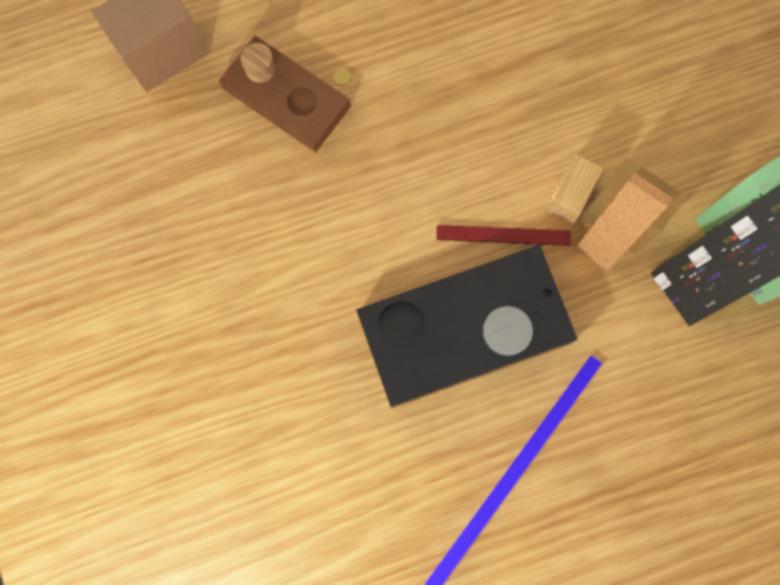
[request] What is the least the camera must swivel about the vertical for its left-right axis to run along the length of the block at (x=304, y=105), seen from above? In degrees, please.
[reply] 36 degrees
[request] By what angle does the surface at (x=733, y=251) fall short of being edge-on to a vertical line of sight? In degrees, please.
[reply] 25 degrees
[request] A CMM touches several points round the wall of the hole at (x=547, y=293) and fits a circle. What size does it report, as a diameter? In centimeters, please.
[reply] 1.0 centimeters
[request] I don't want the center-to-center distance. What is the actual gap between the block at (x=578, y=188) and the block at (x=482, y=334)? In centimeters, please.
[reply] 4.7 centimeters
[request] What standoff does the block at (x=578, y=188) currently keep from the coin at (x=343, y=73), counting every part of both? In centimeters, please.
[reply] 26.1 centimeters
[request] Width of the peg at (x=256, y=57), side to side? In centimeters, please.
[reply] 3.3 centimeters
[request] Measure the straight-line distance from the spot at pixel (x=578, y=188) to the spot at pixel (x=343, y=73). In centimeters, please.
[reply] 29.5 centimeters
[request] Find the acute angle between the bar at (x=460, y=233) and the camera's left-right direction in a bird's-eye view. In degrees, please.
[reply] 3 degrees
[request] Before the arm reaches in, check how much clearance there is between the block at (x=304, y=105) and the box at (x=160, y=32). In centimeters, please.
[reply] 3.8 centimeters
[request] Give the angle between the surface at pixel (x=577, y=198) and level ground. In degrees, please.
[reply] 0 degrees
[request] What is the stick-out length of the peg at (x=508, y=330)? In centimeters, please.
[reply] 0.7 centimeters
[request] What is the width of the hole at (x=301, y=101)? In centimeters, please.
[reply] 3.3 centimeters
